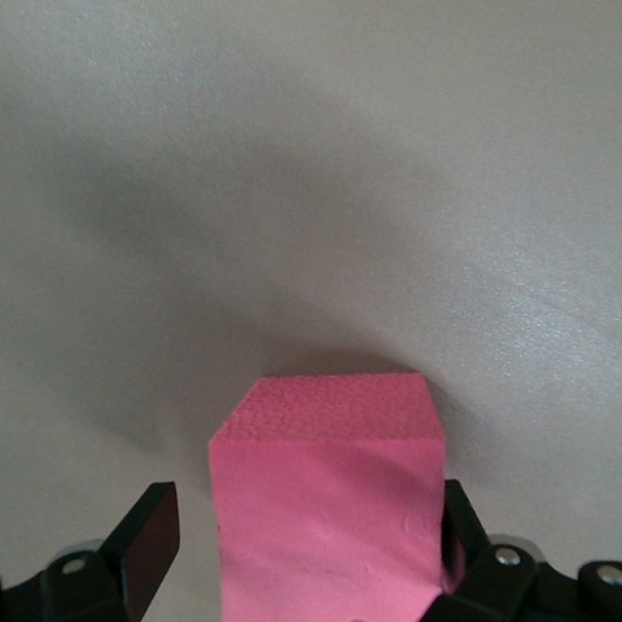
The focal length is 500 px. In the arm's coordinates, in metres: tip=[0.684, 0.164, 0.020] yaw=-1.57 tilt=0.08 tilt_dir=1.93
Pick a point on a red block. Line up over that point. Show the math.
Red block: at (329, 499)
Spot straight below the gripper: (305, 495)
Error right in the image ≈ 0.011 m
Error up in the image ≈ 0.021 m
Image right, in the arm's axes = (cos(yaw), sin(yaw)) = (cos(-1.57), sin(-1.57)) = (0.001, -1.000)
Image up, in the arm's axes = (-sin(yaw), cos(yaw)) = (1.000, 0.001)
Move = error right × image right + error up × image up = 0.011 × (0.001, -1.000) + 0.021 × (1.000, 0.001) = (0.021, -0.011) m
Target = tip + move = (0.684, 0.164) + (0.021, -0.011) = (0.705, 0.153) m
Length of the move = √(0.021² + (-0.011)²) = 0.024 m
Lined up to begin with (within 0.02 m)? 0.024 ≥ 0.02, so no
